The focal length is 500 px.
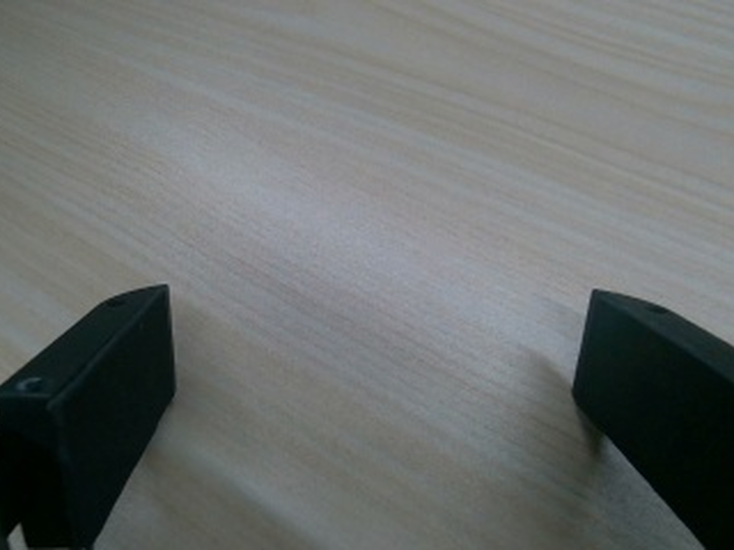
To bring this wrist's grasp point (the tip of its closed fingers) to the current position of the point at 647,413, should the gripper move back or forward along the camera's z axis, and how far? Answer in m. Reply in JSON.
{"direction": "back", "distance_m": 0.035}

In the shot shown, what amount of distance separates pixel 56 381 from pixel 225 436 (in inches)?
1.98

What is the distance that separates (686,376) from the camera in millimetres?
71

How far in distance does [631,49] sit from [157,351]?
0.169 m

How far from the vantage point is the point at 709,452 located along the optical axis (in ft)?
0.223

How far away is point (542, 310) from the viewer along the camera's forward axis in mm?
120

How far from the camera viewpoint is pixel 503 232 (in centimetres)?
12.9

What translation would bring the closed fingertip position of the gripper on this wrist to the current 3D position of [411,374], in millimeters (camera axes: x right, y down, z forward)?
(10, 16, -2)

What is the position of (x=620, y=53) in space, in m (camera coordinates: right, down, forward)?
(0.079, -0.070, 0.163)

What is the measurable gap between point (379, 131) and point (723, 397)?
10.2 centimetres

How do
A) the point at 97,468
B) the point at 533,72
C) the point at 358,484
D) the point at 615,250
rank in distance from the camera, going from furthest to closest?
the point at 533,72 → the point at 615,250 → the point at 358,484 → the point at 97,468

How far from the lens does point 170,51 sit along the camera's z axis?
0.496 ft

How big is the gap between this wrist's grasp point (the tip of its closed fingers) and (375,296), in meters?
0.007

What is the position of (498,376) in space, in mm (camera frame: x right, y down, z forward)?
(29, 22, 112)

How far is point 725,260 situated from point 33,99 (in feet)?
0.633

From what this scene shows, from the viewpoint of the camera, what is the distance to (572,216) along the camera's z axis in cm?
13.3

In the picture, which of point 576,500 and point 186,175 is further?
point 186,175

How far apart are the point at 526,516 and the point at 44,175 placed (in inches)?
5.59

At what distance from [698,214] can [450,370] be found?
8.0 centimetres

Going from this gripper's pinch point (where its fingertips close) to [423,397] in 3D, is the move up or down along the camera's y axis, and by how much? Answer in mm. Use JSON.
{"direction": "down", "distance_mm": 20}

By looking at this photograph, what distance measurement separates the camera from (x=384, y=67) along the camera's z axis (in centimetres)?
15.3

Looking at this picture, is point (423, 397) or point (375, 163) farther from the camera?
point (375, 163)

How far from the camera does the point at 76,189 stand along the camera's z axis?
0.126m

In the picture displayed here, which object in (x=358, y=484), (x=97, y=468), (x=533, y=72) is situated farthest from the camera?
(x=533, y=72)

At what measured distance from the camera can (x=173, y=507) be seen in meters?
0.096

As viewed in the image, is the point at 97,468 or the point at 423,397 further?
the point at 423,397

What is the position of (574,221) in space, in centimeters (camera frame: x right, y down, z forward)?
(5.3, -1.4, 13.2)
